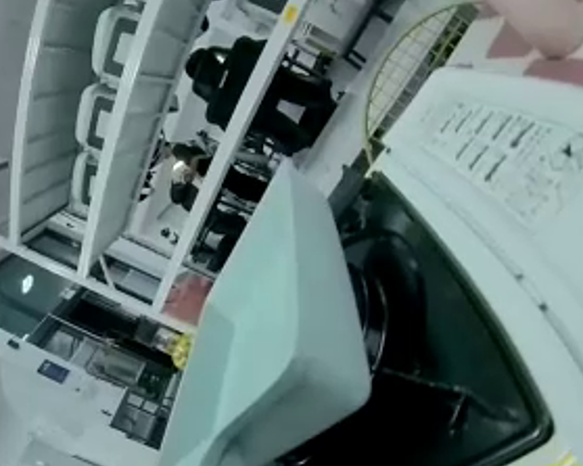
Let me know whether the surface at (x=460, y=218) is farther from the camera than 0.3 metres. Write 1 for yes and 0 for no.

0

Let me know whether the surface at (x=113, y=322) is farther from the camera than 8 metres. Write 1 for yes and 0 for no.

0

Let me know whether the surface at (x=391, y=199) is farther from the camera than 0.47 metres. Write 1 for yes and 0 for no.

0

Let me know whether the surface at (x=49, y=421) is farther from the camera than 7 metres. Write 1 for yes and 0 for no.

0

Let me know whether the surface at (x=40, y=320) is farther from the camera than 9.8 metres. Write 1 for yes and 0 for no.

0

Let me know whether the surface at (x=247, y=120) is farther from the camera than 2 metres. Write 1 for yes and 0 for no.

0

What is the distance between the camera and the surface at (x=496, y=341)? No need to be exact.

0.10 metres

